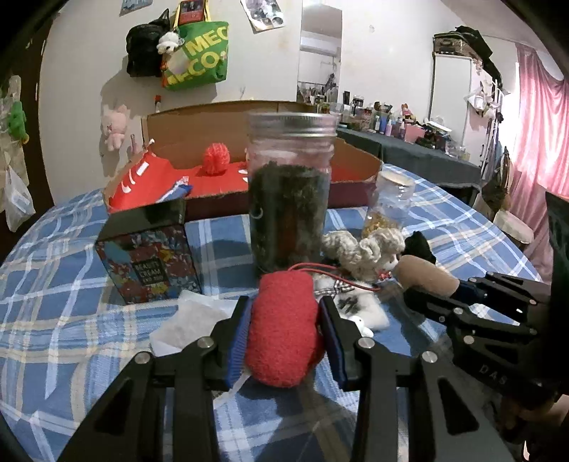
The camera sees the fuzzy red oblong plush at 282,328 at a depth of 10 centimeters.
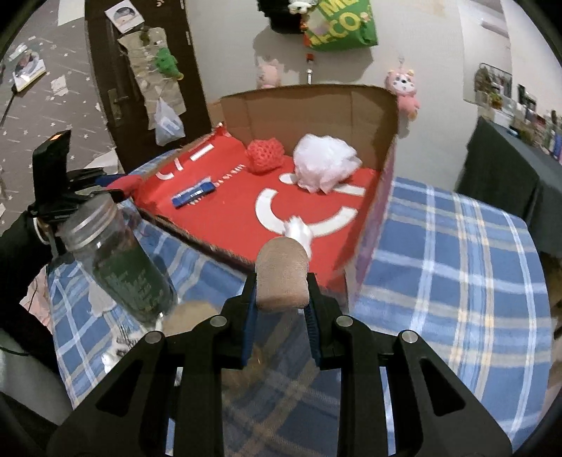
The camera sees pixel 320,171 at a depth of 28 centimeters.
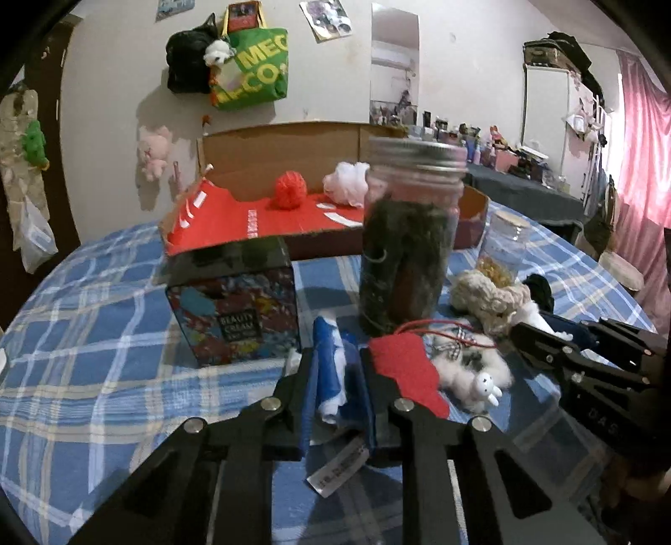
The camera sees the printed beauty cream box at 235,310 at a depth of 13 centimeters.
